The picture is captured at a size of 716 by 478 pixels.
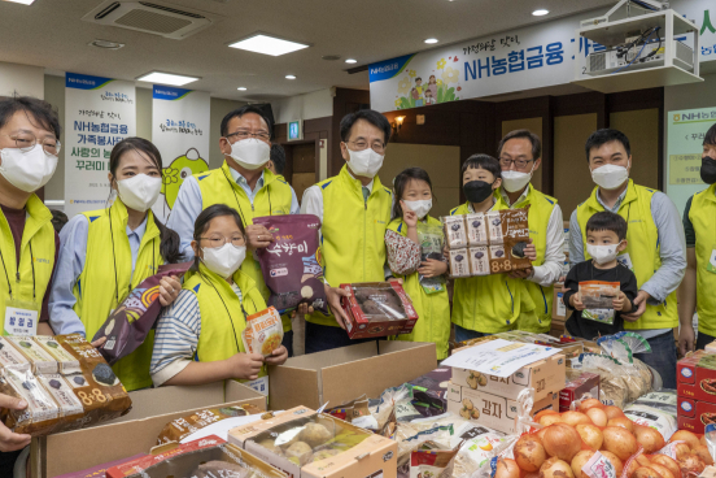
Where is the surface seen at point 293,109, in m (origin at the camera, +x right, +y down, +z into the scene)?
(-1.05, -2.12, 9.02)

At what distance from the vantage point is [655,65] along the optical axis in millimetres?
2795

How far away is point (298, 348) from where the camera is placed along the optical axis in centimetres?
528

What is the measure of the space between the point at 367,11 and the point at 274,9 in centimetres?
83

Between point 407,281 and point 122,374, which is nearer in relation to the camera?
point 122,374

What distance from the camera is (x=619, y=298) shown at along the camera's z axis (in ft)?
7.17

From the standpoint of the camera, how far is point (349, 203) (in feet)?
8.13

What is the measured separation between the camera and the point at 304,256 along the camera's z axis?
2.21m

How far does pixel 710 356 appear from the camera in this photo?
1.58 metres

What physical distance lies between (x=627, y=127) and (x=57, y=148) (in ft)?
21.6

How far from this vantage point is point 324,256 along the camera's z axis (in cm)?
247

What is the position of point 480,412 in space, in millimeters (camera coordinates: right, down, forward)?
(350, 493, 1575)

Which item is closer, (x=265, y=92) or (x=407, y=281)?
(x=407, y=281)

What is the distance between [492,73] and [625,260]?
3562mm

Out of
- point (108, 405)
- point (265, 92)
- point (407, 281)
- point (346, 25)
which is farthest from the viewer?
point (265, 92)

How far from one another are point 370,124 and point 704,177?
5.00 ft

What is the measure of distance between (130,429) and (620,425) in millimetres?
1190

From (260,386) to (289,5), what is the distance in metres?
3.85

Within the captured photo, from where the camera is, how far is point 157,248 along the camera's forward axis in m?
2.02

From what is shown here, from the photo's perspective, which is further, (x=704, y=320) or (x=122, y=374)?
(x=704, y=320)

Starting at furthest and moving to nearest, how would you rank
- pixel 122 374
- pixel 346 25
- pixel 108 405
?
1. pixel 346 25
2. pixel 122 374
3. pixel 108 405

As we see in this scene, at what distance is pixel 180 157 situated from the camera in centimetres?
797

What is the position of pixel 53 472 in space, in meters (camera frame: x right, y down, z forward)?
(-0.69, 0.53, 1.26)
